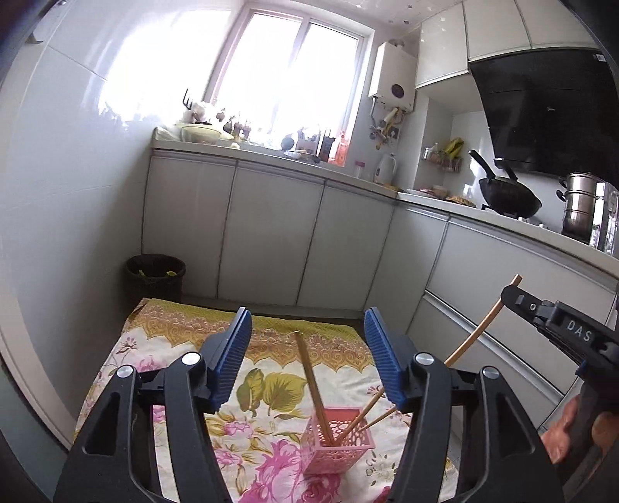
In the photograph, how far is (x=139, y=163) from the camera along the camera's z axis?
0.714 meters

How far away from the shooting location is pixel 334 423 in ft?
0.933

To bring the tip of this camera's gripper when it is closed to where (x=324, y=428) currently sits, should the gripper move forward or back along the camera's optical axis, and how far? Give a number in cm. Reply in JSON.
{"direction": "forward", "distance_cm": 13.3}

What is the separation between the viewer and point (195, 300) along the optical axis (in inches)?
41.17

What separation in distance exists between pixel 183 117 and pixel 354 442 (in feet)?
5.038

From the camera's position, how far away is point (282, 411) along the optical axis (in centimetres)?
35.3

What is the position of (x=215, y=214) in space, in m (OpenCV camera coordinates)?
(-0.405, -0.168, 0.960)

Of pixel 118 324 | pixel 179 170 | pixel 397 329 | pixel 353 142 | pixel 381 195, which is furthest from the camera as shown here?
pixel 353 142

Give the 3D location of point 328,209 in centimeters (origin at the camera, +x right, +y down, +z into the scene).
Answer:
(8.8, -20.1, 109.3)

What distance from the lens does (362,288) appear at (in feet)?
4.229

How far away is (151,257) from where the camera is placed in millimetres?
866

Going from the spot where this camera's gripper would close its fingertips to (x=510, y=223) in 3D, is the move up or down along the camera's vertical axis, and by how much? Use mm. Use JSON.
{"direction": "up", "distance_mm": 126}

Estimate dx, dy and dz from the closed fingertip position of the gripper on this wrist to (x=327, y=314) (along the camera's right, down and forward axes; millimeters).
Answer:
(96, 302, 1158)

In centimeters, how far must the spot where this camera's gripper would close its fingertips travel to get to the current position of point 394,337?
5.3

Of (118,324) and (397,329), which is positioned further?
(397,329)

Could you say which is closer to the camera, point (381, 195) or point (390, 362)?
point (390, 362)

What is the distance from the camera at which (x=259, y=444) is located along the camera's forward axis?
0.274 meters

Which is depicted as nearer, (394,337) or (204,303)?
(394,337)

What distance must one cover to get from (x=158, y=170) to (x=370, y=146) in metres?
1.392

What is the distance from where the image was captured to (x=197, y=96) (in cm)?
117.9

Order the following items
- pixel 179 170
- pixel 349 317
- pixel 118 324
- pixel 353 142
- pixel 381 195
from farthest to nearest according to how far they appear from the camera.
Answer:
1. pixel 353 142
2. pixel 349 317
3. pixel 381 195
4. pixel 179 170
5. pixel 118 324

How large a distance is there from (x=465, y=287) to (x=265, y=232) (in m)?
0.847

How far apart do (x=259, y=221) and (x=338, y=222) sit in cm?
37.2

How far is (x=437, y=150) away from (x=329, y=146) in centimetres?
73.7

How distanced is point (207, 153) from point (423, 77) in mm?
1419

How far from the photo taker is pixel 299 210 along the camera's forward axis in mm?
1058

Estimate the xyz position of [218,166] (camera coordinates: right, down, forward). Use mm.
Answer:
(-382, -363, 902)
